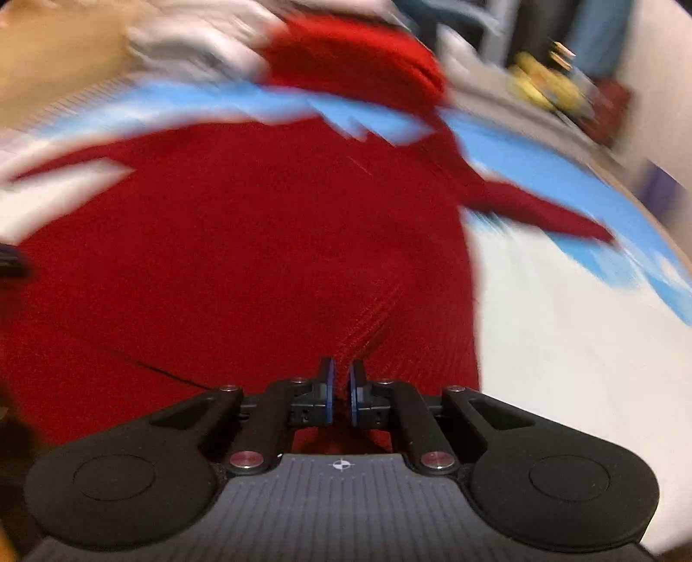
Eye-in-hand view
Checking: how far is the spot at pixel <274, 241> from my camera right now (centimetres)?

31.7

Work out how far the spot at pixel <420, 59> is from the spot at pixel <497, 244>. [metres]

0.687

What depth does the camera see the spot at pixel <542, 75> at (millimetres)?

1123

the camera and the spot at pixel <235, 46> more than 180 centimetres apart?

No.

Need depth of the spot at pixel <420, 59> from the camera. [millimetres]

744

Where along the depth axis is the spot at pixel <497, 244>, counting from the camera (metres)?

0.428

